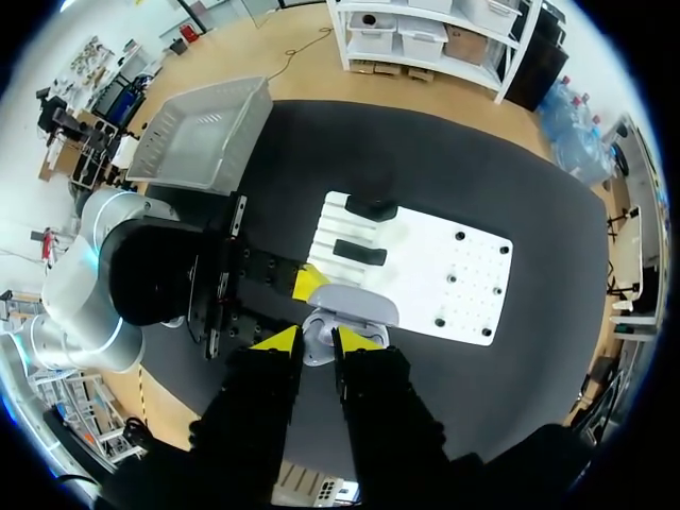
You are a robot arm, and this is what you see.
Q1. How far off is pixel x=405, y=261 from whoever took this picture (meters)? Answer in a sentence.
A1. The depth of pixel x=405, y=261 is 0.285 m.

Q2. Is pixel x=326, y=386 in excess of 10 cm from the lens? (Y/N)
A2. Y

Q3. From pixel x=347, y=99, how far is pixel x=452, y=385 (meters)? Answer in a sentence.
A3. The real-world distance between pixel x=347, y=99 and pixel x=452, y=385 is approximately 1.524 m.

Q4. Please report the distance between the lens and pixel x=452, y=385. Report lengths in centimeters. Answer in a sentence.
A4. In this image, the depth of pixel x=452, y=385 is roughly 24.7 cm.

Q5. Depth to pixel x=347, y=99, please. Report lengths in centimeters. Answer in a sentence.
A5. Pixel x=347, y=99 sits 122.6 cm from the camera.

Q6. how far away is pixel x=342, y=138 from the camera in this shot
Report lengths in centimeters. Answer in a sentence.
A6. Relative to the camera, pixel x=342, y=138 sits at a depth of 33.9 cm.

